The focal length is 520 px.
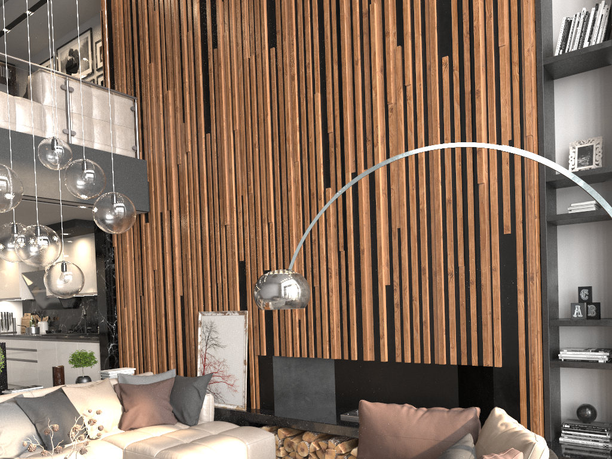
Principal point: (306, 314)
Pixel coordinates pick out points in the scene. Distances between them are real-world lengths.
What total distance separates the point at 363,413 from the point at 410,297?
129 centimetres

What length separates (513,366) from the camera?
375 cm

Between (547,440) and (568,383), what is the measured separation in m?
0.50

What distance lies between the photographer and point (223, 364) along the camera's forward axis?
5.43m

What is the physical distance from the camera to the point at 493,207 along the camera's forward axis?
3753mm

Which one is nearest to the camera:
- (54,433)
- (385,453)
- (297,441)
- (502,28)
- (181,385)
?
(385,453)

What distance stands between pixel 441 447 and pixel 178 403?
9.64 ft

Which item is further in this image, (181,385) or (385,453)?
(181,385)

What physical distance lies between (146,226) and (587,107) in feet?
15.2

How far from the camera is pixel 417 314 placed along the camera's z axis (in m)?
4.15

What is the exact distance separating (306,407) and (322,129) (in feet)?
8.66

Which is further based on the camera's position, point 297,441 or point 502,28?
point 297,441

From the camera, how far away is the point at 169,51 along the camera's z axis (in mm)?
5851

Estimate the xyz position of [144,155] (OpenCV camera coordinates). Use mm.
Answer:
(-1923, -1891, 6222)

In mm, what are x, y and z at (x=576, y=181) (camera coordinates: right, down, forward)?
(1341, -661, 2594)

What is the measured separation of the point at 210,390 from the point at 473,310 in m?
2.92

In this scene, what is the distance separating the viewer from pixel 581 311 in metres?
3.74

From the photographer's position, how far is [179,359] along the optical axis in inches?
233

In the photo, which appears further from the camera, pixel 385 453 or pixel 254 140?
pixel 254 140

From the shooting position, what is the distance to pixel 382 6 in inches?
167

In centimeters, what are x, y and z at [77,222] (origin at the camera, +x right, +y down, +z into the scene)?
(-284, -115, 651)

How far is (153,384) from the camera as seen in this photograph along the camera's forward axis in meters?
5.19

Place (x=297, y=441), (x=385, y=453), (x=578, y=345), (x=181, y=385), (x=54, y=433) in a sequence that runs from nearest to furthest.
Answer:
(x=385, y=453), (x=578, y=345), (x=54, y=433), (x=297, y=441), (x=181, y=385)
